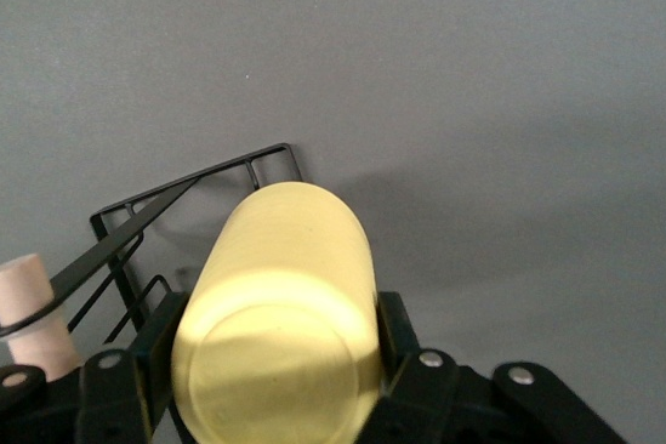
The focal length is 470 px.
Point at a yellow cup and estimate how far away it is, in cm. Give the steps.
Pixel: (274, 356)
Opposite edges: (185, 312), (375, 312)
Apparent size = 375 - 185 = 190 px
Physical size ≈ 5.4 cm
Distance from the camera = focal length * physical size / apparent size = 470 * 5.4 / 190 = 13.4 cm
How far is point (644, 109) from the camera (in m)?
0.287
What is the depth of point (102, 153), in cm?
29.2
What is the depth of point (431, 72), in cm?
28.5
